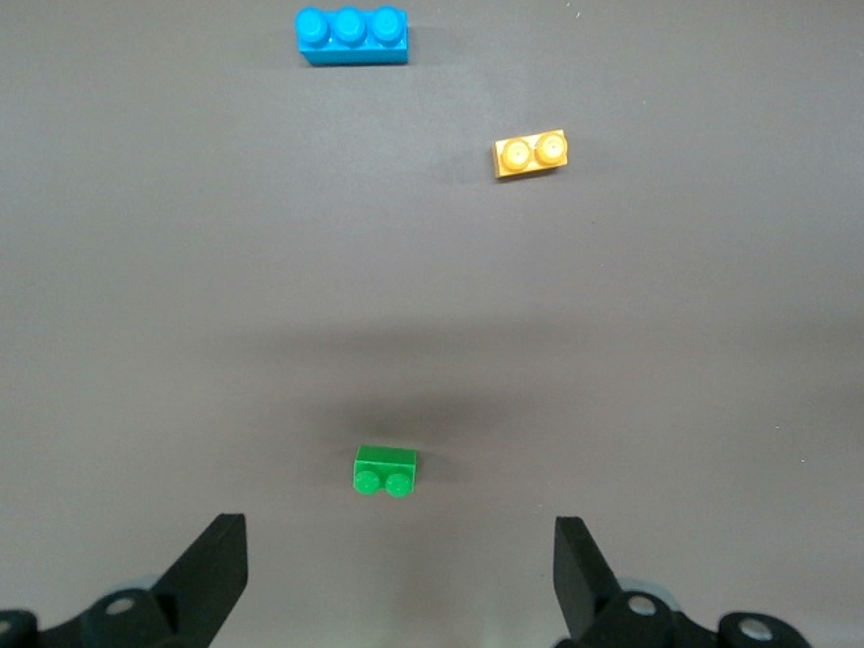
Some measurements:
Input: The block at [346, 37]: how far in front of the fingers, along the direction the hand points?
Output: 30.4 cm
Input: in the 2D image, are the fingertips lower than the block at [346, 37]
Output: yes
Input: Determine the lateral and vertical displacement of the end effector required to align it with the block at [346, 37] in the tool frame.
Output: 6.7 cm left / 28.6 cm up
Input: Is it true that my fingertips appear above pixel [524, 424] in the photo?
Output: no
